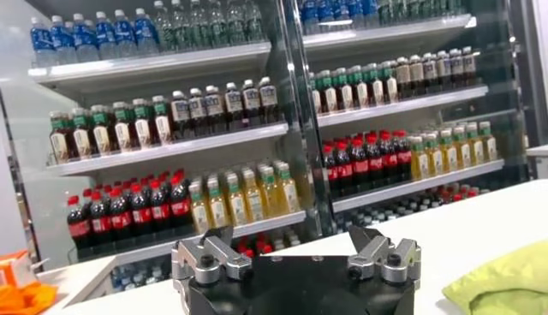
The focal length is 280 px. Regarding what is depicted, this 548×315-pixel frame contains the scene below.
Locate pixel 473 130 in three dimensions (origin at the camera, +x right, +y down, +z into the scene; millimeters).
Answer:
(930, -146, 1303)

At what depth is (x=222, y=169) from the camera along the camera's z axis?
136.6 centimetres

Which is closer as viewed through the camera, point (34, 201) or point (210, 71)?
point (34, 201)

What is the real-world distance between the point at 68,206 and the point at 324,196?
0.924 meters

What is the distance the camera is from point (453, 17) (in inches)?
51.89

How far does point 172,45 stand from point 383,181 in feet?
3.430

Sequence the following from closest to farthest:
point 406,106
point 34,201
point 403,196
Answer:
point 34,201 < point 406,106 < point 403,196

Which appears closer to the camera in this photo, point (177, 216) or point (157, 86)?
point (177, 216)

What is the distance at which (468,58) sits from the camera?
130.3 centimetres

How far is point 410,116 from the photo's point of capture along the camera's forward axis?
5.235 ft

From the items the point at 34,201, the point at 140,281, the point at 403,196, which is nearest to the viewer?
the point at 34,201

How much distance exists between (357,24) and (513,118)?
808 mm

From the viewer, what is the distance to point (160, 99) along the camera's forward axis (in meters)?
1.064

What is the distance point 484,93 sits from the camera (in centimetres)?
132.7

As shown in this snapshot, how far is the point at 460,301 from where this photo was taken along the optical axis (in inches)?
13.46

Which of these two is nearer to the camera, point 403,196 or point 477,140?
point 477,140

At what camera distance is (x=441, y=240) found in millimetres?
521

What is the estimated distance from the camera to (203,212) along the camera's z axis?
108.0 cm

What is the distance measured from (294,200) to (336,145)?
30.0cm

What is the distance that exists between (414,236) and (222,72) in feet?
3.621

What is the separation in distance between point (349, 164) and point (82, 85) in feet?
3.788

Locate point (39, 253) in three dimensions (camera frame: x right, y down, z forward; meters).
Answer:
(-0.758, 0.297, 0.905)

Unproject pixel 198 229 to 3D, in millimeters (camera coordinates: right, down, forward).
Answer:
(-292, 261, 1085)
